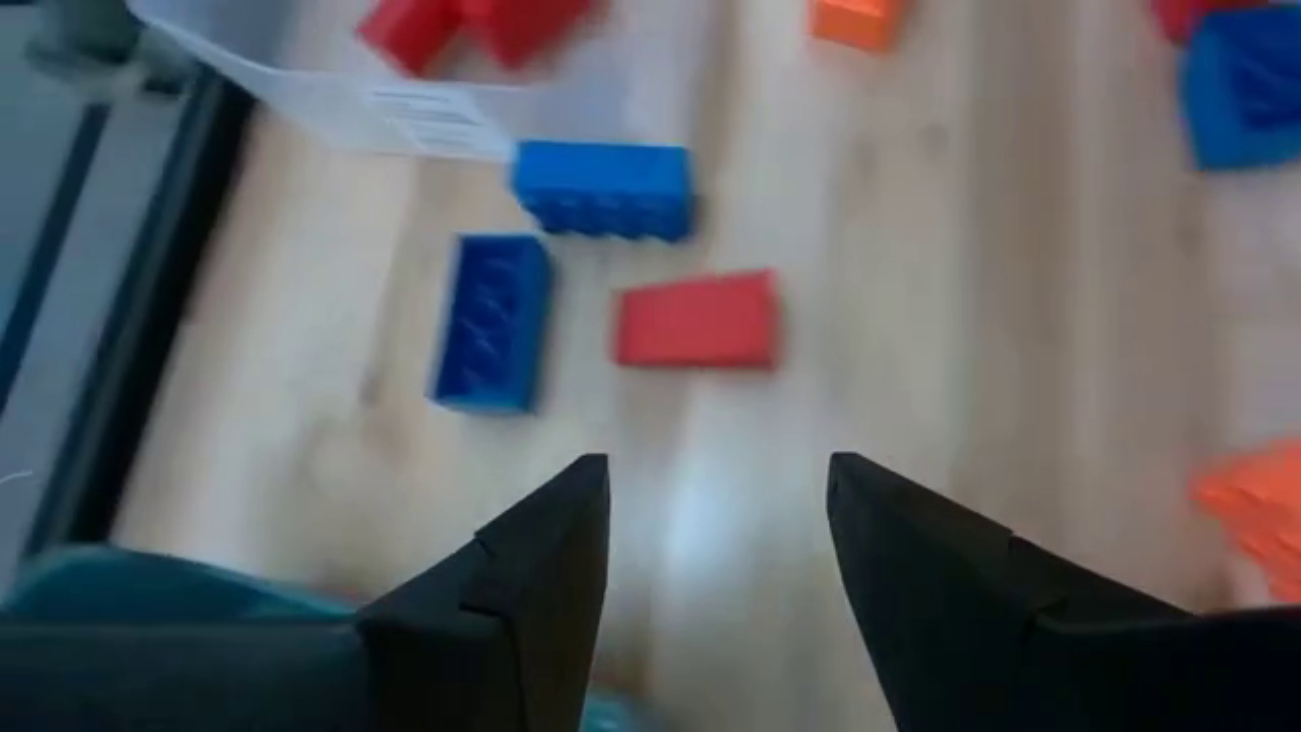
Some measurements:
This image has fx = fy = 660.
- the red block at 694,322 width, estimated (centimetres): 3.1
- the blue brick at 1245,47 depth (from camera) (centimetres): 21.7
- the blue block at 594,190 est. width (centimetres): 3.4
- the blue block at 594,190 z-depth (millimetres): 232
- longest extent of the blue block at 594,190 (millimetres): 66
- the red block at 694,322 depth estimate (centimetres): 23.1
